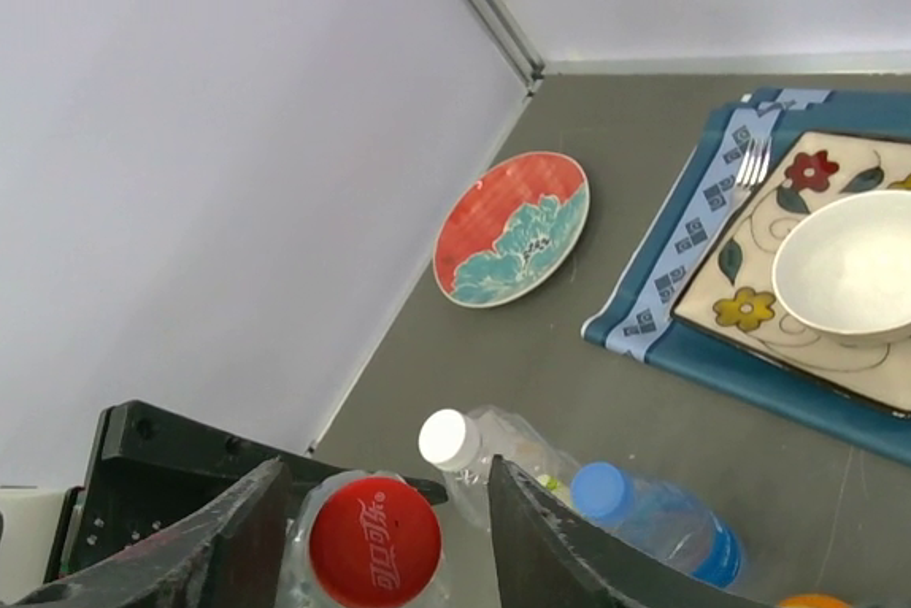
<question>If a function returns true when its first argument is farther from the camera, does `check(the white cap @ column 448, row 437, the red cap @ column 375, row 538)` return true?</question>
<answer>yes</answer>
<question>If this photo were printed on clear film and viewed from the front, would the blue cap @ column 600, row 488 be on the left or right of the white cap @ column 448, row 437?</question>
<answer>right</answer>
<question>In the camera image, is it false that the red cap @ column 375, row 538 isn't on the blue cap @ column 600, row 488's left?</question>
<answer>yes</answer>
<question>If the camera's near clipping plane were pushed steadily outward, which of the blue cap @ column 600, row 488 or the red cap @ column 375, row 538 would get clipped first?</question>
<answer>the red cap</answer>
